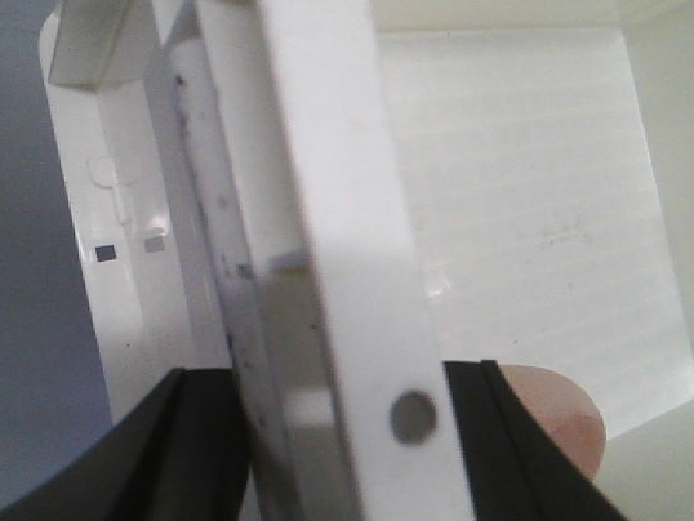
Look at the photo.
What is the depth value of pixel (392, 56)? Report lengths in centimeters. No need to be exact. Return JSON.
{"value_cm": 35}
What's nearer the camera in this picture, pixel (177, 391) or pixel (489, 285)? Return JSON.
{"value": "pixel (177, 391)"}
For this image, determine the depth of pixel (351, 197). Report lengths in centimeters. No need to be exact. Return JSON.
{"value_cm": 7}
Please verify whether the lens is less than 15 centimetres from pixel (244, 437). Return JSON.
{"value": true}
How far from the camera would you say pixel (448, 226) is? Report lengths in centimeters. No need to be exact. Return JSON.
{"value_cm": 35}
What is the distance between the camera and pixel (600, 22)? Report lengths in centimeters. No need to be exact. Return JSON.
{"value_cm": 40}
